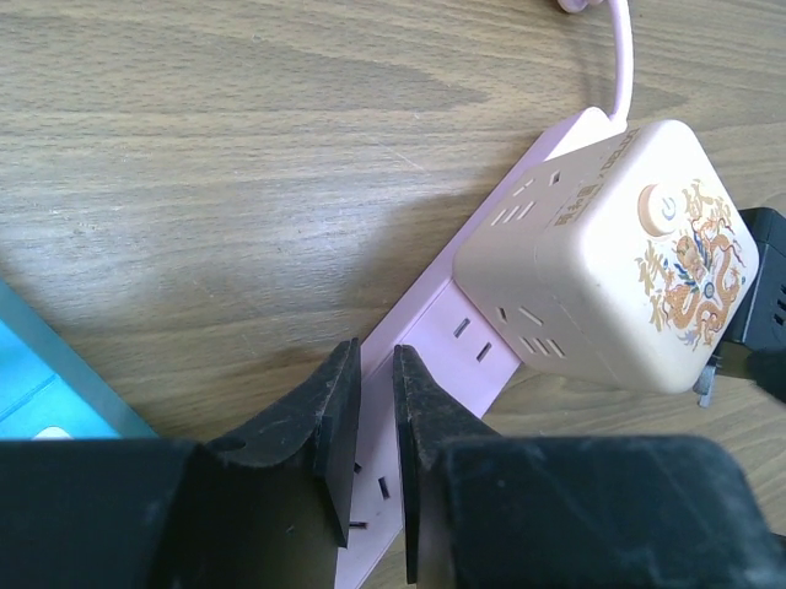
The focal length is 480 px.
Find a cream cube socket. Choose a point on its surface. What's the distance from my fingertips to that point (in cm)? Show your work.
Where the fingertips would meet: at (377, 353), depth ≈ 14.9 cm
Cream cube socket: at (612, 266), depth ≈ 10.8 cm
Forward = object depth - fingertip depth = 10.8 - 14.9 = -4.1 cm
Right of the fingertips ≈ 5.5 cm
Down from the fingertips ≈ -2.4 cm
Straight-line distance = sqrt(forward^2 + right^2 + down^2) = sqrt((-4.1)^2 + 5.5^2 + (-2.4)^2) = 7.3 cm
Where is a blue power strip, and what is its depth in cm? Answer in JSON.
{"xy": [53, 395], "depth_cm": 11.0}
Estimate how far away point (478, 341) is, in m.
0.163
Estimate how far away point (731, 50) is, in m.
0.273
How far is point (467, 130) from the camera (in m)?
0.195
